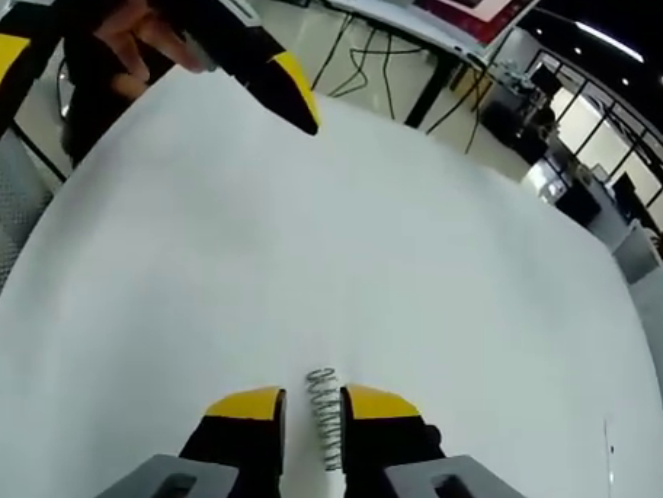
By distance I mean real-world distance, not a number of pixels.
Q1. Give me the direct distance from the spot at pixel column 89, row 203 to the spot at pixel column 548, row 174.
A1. 585.8 centimeters

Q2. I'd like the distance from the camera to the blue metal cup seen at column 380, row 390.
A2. not in view

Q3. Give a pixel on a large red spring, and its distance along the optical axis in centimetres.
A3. no large red spring visible

